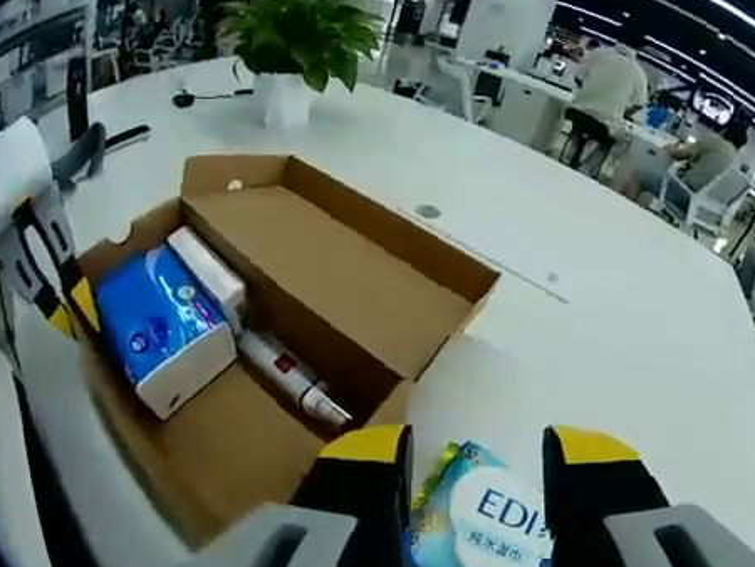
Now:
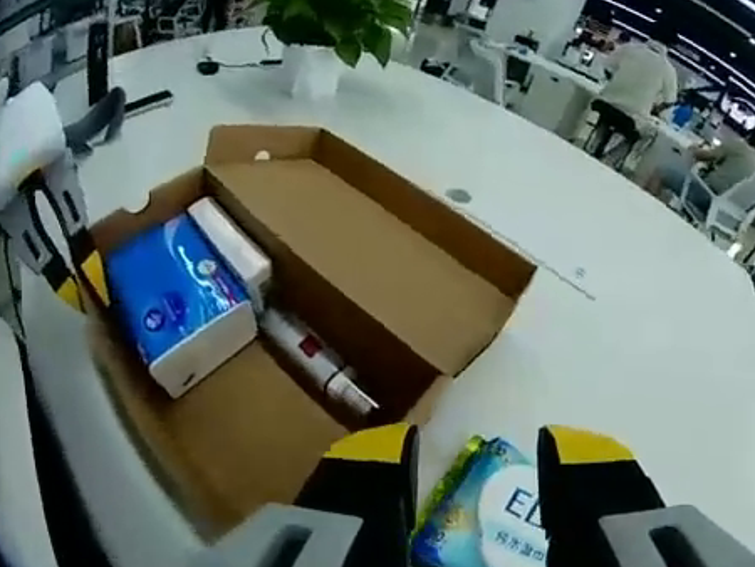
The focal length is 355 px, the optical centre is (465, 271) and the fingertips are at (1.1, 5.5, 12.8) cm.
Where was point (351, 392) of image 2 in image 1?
[325, 405]
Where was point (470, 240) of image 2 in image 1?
[433, 252]
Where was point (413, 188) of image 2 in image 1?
[377, 207]
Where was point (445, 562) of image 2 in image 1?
[421, 565]
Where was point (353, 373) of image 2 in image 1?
[325, 386]
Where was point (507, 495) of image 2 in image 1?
[479, 496]
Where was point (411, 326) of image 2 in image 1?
[378, 337]
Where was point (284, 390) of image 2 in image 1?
[262, 405]
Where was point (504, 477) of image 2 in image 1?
[474, 478]
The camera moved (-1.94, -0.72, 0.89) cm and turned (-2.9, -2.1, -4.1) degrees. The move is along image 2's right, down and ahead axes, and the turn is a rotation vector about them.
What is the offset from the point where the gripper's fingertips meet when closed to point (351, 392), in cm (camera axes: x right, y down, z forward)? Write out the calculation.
Same point in image 1: (325, 405)
Lens distortion: too large to triangulate
Depth by eye: about 23.3 cm
Right of the camera: about -8.1 cm
Down from the camera: about 8.7 cm
Offset = (right, down, depth) - fingertips = (-8.1, 8.7, 23.3) - (1.1, 5.5, 12.8) = (-9.2, 3.2, 10.5) cm
Between the fingers? no
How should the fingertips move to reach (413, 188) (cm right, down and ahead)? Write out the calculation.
Same point in image 1: (377, 207)
Lens distortion: too large to triangulate
Depth by eye: about 34.9 cm
Right of the camera: about -5.2 cm
Down from the camera: about -8.3 cm
Offset = (right, down, depth) - fingertips = (-5.2, -8.3, 34.9) - (1.1, 5.5, 12.8) = (-6.3, -13.8, 22.1) cm
Between the fingers? no
